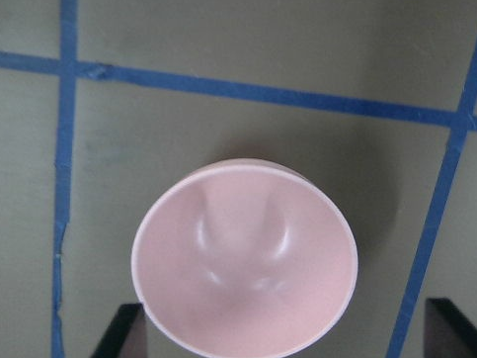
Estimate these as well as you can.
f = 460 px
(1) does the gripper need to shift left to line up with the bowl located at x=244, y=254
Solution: Yes.
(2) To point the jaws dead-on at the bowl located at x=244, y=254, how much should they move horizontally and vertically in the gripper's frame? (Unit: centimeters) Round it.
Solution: Left by 2 cm and down by 3 cm.
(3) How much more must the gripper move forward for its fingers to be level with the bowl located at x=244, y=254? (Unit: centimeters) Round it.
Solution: 13 cm.
